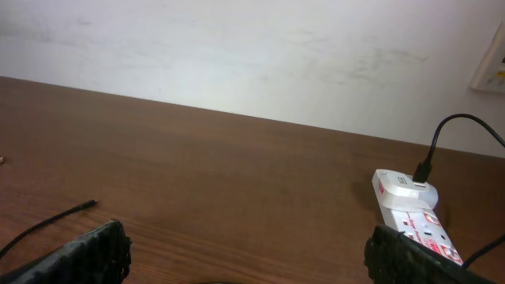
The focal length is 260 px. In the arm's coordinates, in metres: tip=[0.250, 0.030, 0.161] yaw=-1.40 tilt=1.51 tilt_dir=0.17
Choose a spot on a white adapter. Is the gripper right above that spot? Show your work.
White adapter: pixel (403, 186)
Going straight down, the gripper lands: below the image
Gap right in the image ≈ 0.207 m
Gap up in the image ≈ 0.201 m
Image right, in the arm's axes = (cos(yaw), sin(yaw)) = (cos(-1.40), sin(-1.40)) = (0.170, -0.985)
Image up, in the arm's axes = (-sin(yaw), cos(yaw)) = (0.985, 0.170)
Move = gap right × image right + gap up × image up = 0.207 × (0.170, -0.985) + 0.201 × (0.985, 0.170) = (0.233, -0.170) m
New position = tip + move = (0.250, 0.030) + (0.233, -0.170) = (0.483, -0.140) m
Distance to move = √(0.233² + (-0.170)²) = 0.288 m
Lined up (within 0.02 m)? 0.288 ≥ 0.02, so no
